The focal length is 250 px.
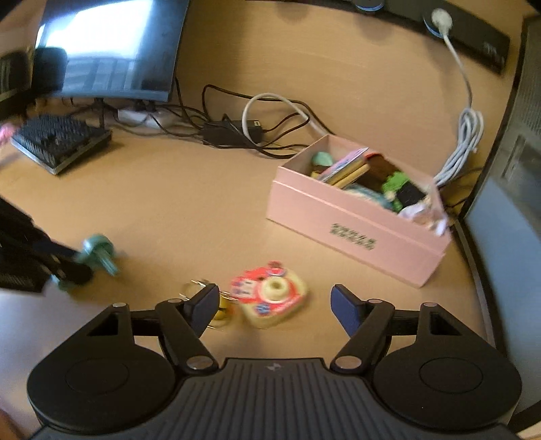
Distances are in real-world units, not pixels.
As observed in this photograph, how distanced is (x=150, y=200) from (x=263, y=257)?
16.3 centimetres

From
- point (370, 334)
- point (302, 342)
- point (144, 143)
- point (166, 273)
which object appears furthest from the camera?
point (144, 143)

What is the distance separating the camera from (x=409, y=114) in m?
0.360

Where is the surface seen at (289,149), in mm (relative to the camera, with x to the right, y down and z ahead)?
(27, -156, 475)

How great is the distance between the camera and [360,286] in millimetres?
238

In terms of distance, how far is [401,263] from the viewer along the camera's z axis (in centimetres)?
24.2

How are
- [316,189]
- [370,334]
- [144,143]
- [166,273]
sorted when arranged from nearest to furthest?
[370,334] < [166,273] < [316,189] < [144,143]

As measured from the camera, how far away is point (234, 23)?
1.211 feet

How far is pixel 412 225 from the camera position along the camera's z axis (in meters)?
0.219

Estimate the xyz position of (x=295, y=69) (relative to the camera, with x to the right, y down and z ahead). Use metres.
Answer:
(0.036, -0.292, 0.391)

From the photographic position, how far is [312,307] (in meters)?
0.211

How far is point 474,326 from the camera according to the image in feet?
0.687

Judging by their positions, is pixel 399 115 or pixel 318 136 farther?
pixel 318 136

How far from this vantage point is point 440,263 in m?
0.289

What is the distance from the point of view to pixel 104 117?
1.668 feet

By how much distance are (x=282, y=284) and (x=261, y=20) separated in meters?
0.464

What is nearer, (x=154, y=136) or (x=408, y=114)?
(x=408, y=114)

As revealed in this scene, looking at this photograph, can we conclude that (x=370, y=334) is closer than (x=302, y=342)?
Yes

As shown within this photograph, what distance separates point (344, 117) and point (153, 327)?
44.0cm

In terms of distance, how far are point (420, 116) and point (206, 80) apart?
0.430m

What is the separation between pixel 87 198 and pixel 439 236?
1.377 feet

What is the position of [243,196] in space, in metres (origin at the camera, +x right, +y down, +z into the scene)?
(-0.042, -0.044, 0.328)

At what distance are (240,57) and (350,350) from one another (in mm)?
516
